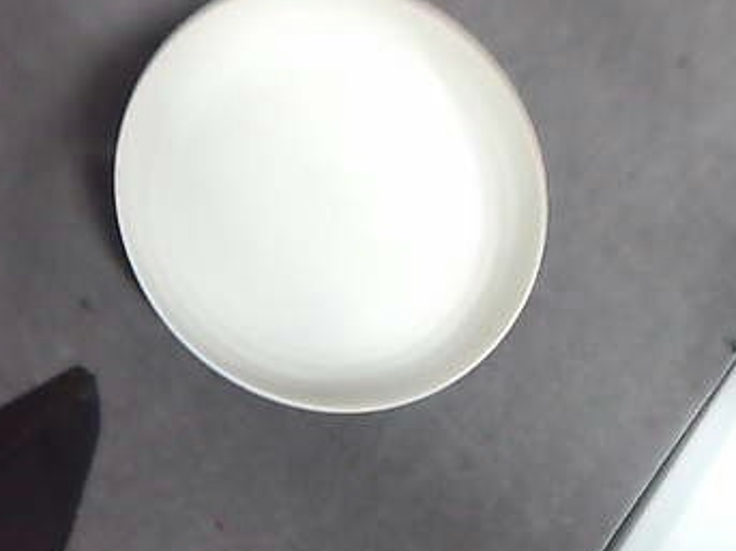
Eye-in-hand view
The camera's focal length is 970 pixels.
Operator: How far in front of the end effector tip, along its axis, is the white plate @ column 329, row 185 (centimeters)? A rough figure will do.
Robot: Roughly 33 centimeters ahead of the tips.
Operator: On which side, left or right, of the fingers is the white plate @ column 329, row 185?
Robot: My answer: left.
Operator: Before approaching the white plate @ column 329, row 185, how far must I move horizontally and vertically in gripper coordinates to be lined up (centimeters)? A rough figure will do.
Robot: Go 7 centimeters left and 11 centimeters down.
